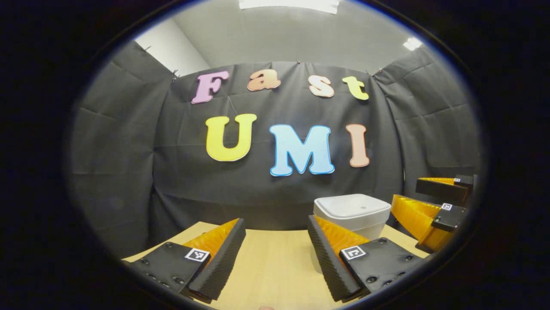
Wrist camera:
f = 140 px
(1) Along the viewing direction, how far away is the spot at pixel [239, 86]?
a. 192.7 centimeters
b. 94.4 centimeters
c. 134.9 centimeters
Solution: b
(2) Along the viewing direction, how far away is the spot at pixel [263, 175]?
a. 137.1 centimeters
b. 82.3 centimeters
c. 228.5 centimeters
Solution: b
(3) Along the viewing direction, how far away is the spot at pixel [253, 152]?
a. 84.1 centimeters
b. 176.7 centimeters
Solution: a
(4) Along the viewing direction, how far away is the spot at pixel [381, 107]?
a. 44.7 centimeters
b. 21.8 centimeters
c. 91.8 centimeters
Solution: c
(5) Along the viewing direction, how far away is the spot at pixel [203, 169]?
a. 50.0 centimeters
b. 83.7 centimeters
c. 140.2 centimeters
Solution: b
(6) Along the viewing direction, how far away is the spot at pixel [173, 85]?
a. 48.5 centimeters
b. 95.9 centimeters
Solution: b
